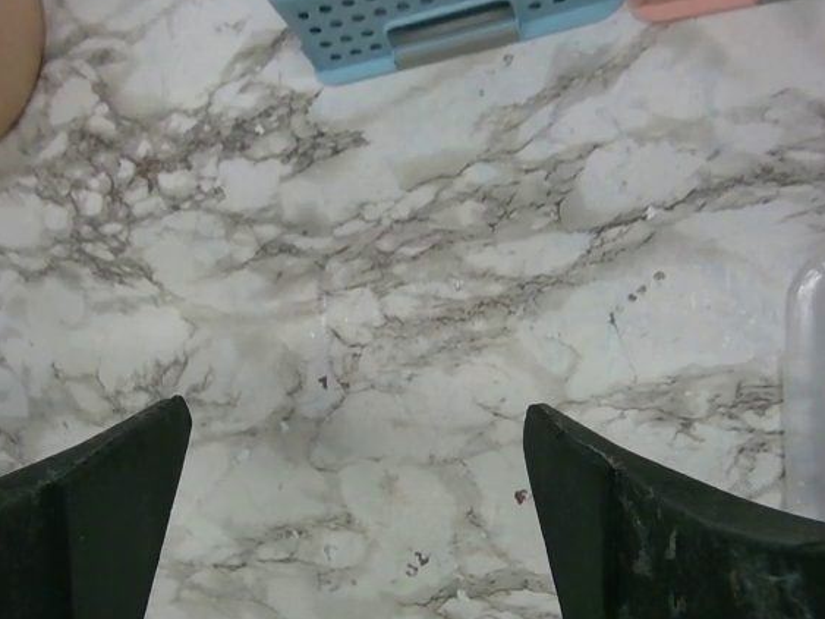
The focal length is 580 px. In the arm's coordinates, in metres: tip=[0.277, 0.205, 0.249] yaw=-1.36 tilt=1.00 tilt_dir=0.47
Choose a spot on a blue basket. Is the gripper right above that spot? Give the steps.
Blue basket: at (359, 31)
Spot straight below the gripper: (505, 398)
Gap right in the image ≈ -0.076 m
Gap up in the image ≈ 0.234 m
Image right, in the arm's axes = (cos(yaw), sin(yaw)) = (cos(-1.36), sin(-1.36)) = (0.209, -0.978)
Image up, in the arm's axes = (-sin(yaw), cos(yaw)) = (0.978, 0.209)
Move = gap right × image right + gap up × image up = -0.076 × (0.209, -0.978) + 0.234 × (0.978, 0.209) = (0.213, 0.123) m
Goal = tip + move = (0.277, 0.205) + (0.213, 0.123) = (0.490, 0.328) m
Distance to move = √(0.213² + 0.123²) = 0.246 m
Lined up (within 0.02 m)? 0.246 ≥ 0.02, so no
